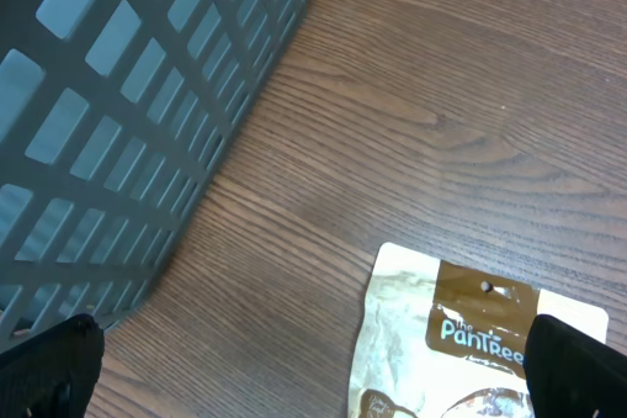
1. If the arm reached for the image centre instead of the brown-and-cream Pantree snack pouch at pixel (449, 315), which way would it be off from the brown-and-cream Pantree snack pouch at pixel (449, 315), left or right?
Left.
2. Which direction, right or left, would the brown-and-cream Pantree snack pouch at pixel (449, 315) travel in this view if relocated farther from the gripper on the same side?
Right.
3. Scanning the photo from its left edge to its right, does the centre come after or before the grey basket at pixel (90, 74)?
After.
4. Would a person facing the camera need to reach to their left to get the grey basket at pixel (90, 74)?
No.
